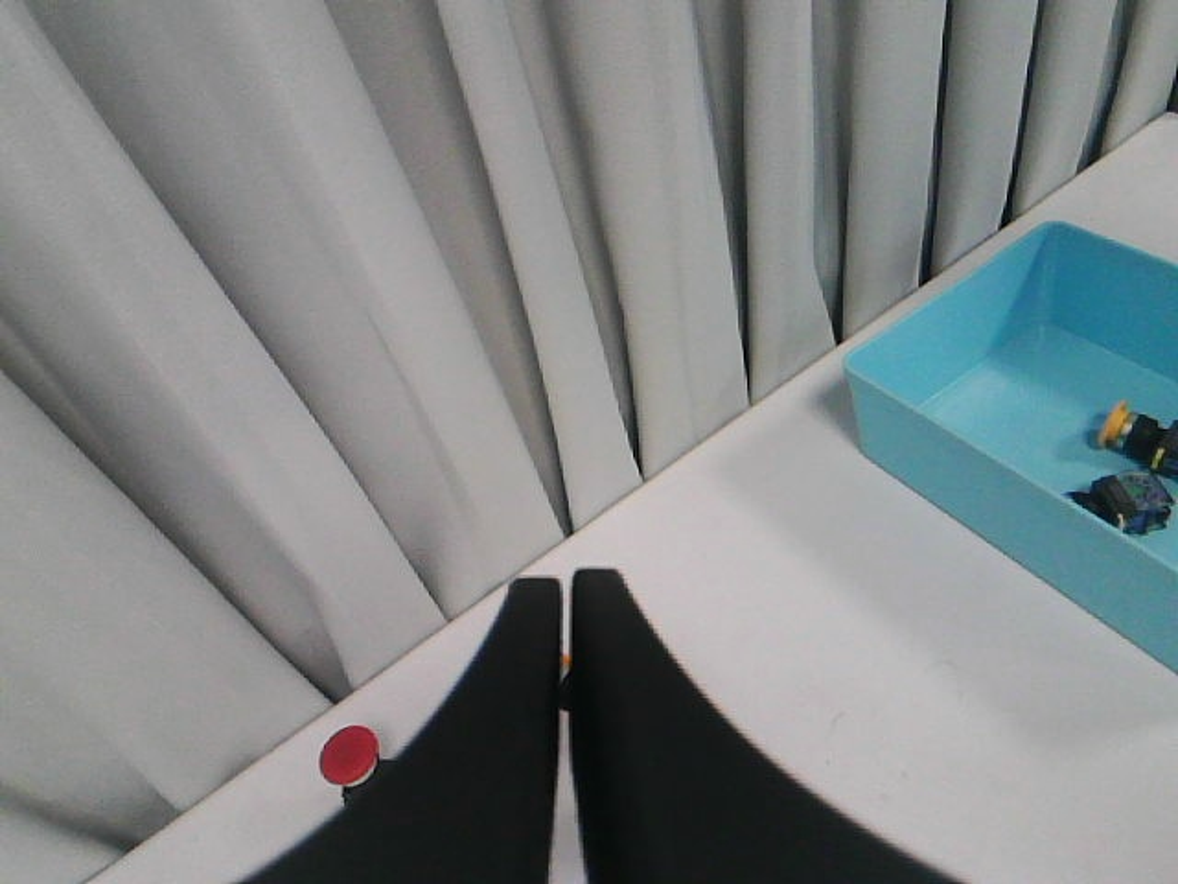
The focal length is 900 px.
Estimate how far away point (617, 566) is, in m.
0.722
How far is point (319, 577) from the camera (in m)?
0.592
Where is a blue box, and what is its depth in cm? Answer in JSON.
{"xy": [983, 395], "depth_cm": 75.0}
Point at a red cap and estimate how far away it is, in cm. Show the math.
Location: (350, 756)
Opposite edges: (349, 726), (349, 785)
Size in the image = 785 − 726 = 59 px
True size ≈ 3.5 cm
Depth = focal length × true size / size in the image = 900 × 3.5 / 59 = 53.4 cm
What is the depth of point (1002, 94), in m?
0.774
